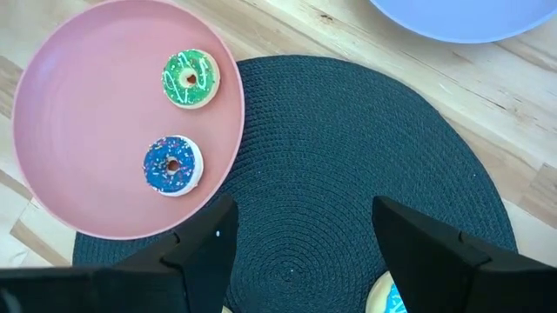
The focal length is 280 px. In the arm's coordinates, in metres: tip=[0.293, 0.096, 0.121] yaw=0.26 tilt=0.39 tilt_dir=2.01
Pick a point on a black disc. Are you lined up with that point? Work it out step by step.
Black disc: at (349, 191)
Spot straight below the gripper: (302, 184)
Error right in the picture ≈ 0.040 m
Error up in the picture ≈ -0.005 m
Picture right, in the arm's axes = (cos(yaw), sin(yaw)) = (cos(0.26), sin(0.26)) = (0.966, 0.257)
Picture up, in the arm's axes = (-sin(yaw), cos(yaw)) = (-0.257, 0.966)
Move = error right · picture right + error up · picture up = 0.040 · (0.966, 0.257) + (-0.005) · (-0.257, 0.966) = (0.040, 0.005) m
Target = tip + move = (0.293, 0.096) + (0.040, 0.005) = (0.333, 0.101) m
Length of the move = √(0.040² + 0.005²) = 0.040 m
Lined up (within 0.02 m)? 0.040 ≥ 0.02, so no
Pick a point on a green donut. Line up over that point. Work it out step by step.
Green donut: at (191, 78)
Spot straight below the gripper: (302, 184)
Error right in the picture ≈ -0.092 m
Error up in the picture ≈ 0.087 m
Picture right, in the arm's axes = (cos(yaw), sin(yaw)) = (cos(0.26), sin(0.26)) = (0.966, 0.257)
Picture up, in the arm's axes = (-sin(yaw), cos(yaw)) = (-0.257, 0.966)
Move = error right · picture right + error up · picture up = -0.092 · (0.966, 0.257) + 0.087 · (-0.257, 0.966) = (-0.111, 0.060) m
Target = tip + move = (0.293, 0.096) + (-0.111, 0.060) = (0.182, 0.156) m
Length of the move = √((-0.111)² + 0.060²) = 0.126 m
Lined up already (within 0.02 m)? 0.126 ≥ 0.02, so no
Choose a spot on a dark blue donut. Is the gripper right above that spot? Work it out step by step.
Dark blue donut: at (172, 163)
Spot straight below the gripper: (302, 184)
Error right in the picture ≈ -0.107 m
Error up in the picture ≈ 0.017 m
Picture right, in the arm's axes = (cos(yaw), sin(yaw)) = (cos(0.26), sin(0.26)) = (0.966, 0.257)
Picture up, in the arm's axes = (-sin(yaw), cos(yaw)) = (-0.257, 0.966)
Move = error right · picture right + error up · picture up = -0.107 · (0.966, 0.257) + 0.017 · (-0.257, 0.966) = (-0.108, -0.011) m
Target = tip + move = (0.293, 0.096) + (-0.108, -0.011) = (0.185, 0.085) m
Length of the move = √((-0.108)² + (-0.011)²) = 0.109 m
Lined up (within 0.02 m)? 0.109 ≥ 0.02, so no
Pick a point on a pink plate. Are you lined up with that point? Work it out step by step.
Pink plate: at (70, 122)
Spot straight below the gripper: (302, 184)
Error right in the picture ≈ -0.207 m
Error up in the picture ≈ 0.054 m
Picture right, in the arm's axes = (cos(yaw), sin(yaw)) = (cos(0.26), sin(0.26)) = (0.966, 0.257)
Picture up, in the arm's axes = (-sin(yaw), cos(yaw)) = (-0.257, 0.966)
Move = error right · picture right + error up · picture up = -0.207 · (0.966, 0.257) + 0.054 · (-0.257, 0.966) = (-0.214, -0.001) m
Target = tip + move = (0.293, 0.096) + (-0.214, -0.001) = (0.079, 0.095) m
Length of the move = √((-0.214)² + (-0.001)²) = 0.214 m
Lined up (within 0.02 m)? 0.214 ≥ 0.02, so no
